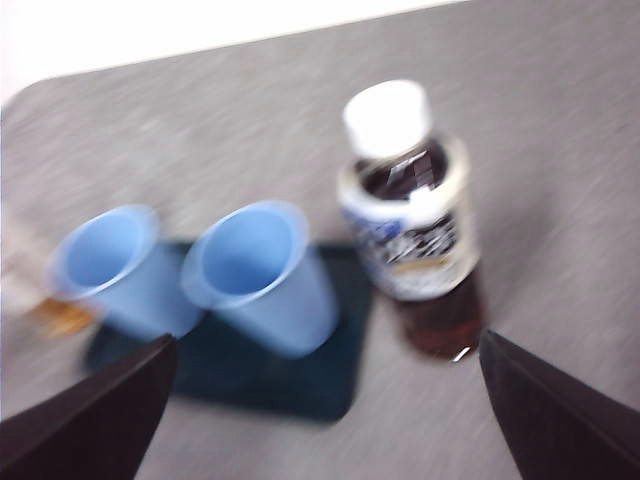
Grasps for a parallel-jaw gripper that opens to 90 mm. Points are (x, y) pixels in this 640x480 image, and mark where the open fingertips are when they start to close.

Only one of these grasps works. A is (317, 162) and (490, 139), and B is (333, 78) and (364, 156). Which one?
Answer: A

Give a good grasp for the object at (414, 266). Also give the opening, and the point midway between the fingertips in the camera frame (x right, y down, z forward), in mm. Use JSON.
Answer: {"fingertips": [[333, 194], [476, 130]], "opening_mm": 73, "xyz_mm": [36, -35, 210]}

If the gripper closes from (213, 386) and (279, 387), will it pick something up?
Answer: No

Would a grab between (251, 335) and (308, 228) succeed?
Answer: Yes

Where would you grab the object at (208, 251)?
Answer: [[215, 322], [313, 238]]

